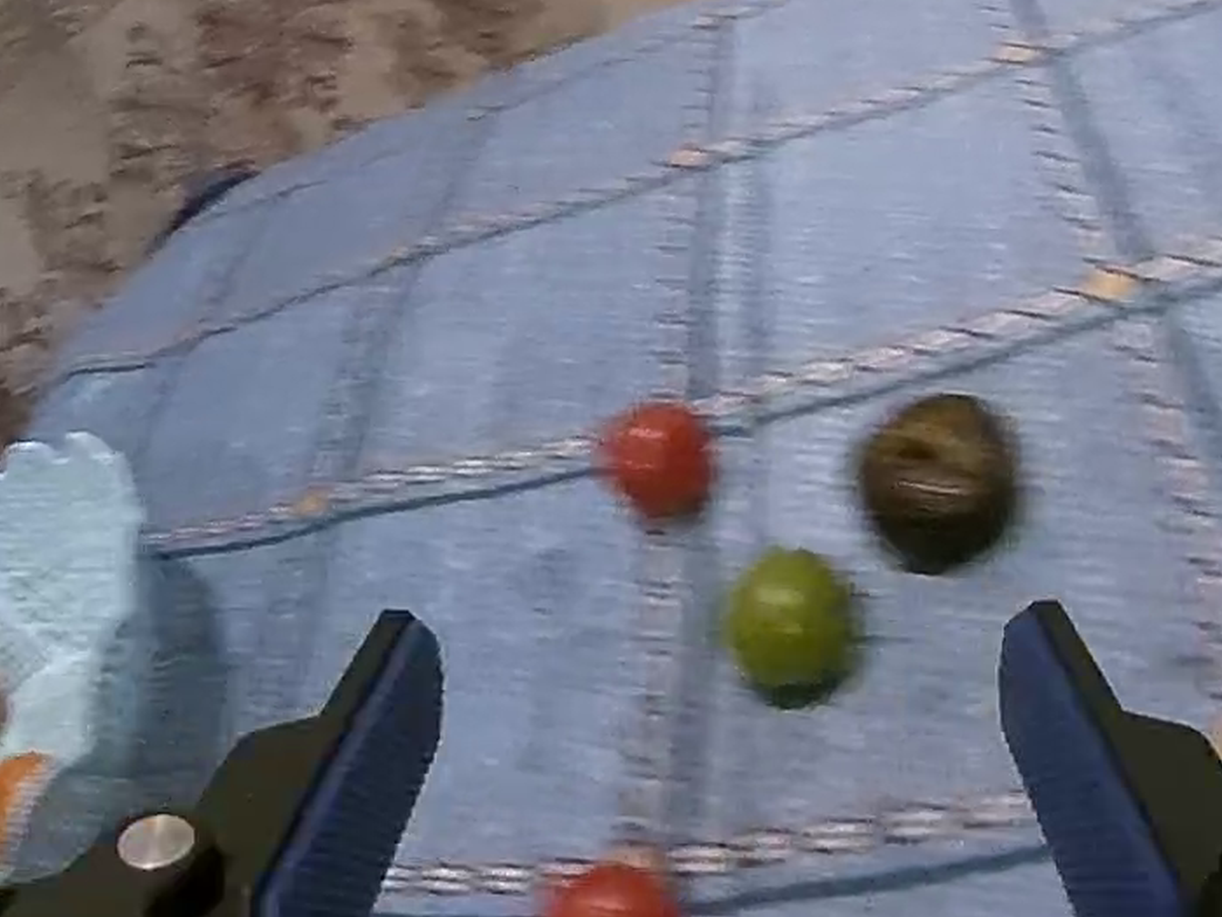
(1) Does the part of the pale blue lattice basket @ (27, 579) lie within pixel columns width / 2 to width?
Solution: no
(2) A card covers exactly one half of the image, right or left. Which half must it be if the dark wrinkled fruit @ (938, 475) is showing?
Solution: left
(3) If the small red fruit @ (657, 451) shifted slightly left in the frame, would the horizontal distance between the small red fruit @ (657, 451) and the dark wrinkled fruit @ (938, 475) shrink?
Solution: no
